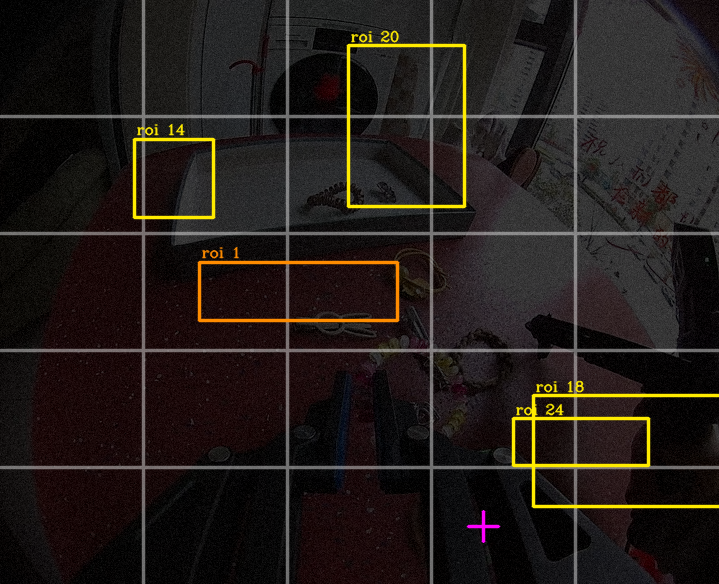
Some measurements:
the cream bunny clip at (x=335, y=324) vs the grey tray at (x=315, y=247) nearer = cream bunny clip
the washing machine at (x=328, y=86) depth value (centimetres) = 92.3
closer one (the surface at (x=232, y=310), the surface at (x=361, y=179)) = surface at (x=232, y=310)
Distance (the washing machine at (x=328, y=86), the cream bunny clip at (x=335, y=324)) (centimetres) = 123.3
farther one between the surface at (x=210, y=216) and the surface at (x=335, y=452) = surface at (x=210, y=216)
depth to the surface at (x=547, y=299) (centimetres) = 26.2
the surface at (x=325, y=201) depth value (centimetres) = 24.8
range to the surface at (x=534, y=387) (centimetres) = 18.7
